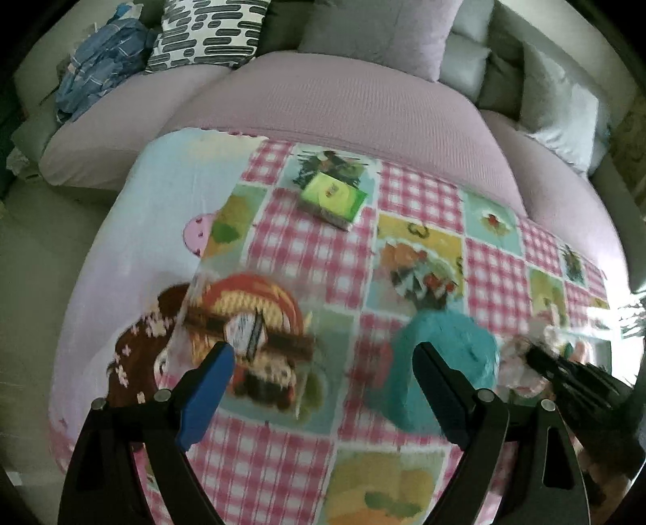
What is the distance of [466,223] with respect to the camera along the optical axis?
291mm

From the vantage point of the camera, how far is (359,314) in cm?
23.4

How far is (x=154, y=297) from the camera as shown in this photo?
0.213 m

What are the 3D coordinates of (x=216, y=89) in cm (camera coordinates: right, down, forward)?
(-23.7, -42.3, 40.0)

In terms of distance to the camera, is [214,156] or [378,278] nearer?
[378,278]

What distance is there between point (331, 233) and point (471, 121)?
1.760 ft

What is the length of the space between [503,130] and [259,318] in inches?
33.40

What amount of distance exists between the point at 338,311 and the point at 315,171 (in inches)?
7.10

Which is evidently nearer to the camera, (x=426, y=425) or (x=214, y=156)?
(x=426, y=425)

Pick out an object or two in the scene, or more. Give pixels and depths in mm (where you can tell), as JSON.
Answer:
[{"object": "teal block", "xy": [469, 347], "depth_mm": 138}, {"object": "blue bag", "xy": [101, 61]}, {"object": "green tissue pack", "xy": [333, 194], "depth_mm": 254}]

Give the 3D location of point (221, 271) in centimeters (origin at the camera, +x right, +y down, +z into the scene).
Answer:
(-10.1, -0.6, 23.5)

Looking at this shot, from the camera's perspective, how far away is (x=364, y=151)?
339 millimetres

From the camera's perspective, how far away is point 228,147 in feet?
0.998

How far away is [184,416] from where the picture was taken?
0.204 ft

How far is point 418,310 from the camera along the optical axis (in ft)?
0.785

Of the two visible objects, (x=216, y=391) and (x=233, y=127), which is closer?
(x=216, y=391)

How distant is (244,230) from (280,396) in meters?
0.174

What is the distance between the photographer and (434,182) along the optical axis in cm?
31.2
